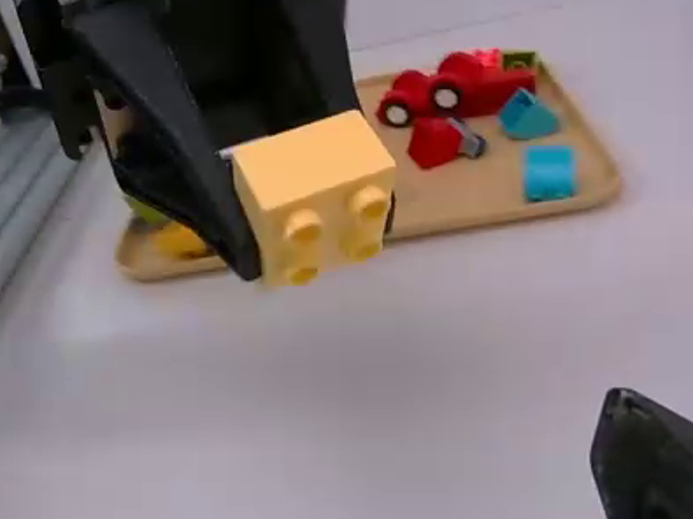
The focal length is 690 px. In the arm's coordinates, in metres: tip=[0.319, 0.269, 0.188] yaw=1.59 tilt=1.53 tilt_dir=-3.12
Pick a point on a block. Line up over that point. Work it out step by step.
Block: pixel (314, 183)
Spot straight below the gripper: below the image
Error right in the image ≈ 0.013 m
Error up in the image ≈ 0.065 m
Image right, in the arm's axes = (cos(yaw), sin(yaw)) = (cos(1.59), sin(1.59)) = (-0.019, 1.000)
Image up, in the arm's axes = (-sin(yaw), cos(yaw)) = (-1.000, -0.019)
Move = error right × image right + error up × image up = 0.013 × (-0.019, 1.000) + 0.065 × (-1.000, -0.019) = (-0.065, 0.012) m
Goal = tip + move = (0.319, 0.269) + (-0.065, 0.012) = (0.254, 0.281) m
Distance to move = √((-0.065)² + 0.012²) = 0.066 m
Lined up before moving (within 0.02 m)? 0.066 ≥ 0.02, so no
